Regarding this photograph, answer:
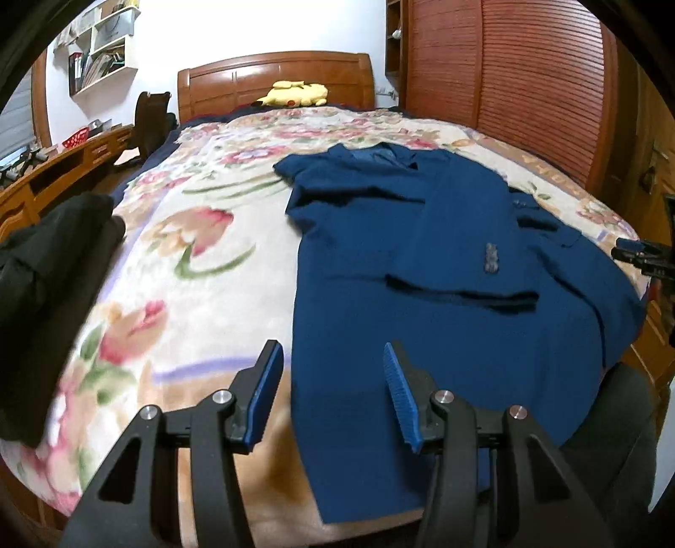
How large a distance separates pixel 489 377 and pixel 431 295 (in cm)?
8.3

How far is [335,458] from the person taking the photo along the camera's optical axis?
100 millimetres

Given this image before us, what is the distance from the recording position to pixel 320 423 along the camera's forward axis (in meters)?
0.114

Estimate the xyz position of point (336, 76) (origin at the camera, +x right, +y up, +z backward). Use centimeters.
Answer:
(0.6, 150.8, -148.6)

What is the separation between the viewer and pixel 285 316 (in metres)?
0.201

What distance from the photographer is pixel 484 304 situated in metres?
0.178

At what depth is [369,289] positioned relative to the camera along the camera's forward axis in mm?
203

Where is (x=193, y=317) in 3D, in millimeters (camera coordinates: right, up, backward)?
(-120, -32, -196)

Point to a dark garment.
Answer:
(47,295)

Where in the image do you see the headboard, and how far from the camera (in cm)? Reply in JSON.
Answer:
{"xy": [273, 76], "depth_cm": 136.9}

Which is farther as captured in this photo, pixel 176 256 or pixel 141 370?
pixel 176 256

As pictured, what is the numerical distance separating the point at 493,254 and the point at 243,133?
1.129 meters

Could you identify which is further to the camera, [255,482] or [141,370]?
[141,370]

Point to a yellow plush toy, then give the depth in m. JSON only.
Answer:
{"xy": [295, 95], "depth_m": 1.331}

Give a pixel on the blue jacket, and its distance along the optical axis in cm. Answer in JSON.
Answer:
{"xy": [422, 261], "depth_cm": 22.6}

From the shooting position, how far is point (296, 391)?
0.420ft

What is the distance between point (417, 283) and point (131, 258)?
1.174 ft

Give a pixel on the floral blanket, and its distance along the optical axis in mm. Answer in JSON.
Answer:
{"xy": [190, 253], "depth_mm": 281}

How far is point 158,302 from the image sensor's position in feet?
0.691

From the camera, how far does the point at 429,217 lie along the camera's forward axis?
28.6 cm

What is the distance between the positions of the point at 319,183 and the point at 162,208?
0.997ft

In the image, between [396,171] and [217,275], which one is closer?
[217,275]
